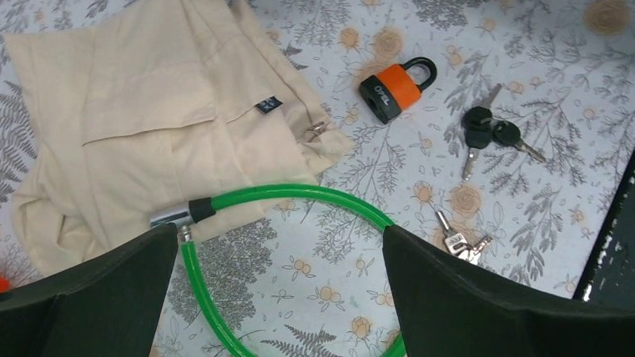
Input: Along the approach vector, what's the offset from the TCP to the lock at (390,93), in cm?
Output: 19.6 cm
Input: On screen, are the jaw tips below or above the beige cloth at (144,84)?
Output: below
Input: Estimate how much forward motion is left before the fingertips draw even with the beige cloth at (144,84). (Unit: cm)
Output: 19.8 cm
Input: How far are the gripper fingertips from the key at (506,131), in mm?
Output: 283 mm
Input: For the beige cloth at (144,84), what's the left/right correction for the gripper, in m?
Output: 0.127 m left
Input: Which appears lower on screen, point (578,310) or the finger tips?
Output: point (578,310)
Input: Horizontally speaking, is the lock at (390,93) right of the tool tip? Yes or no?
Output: yes
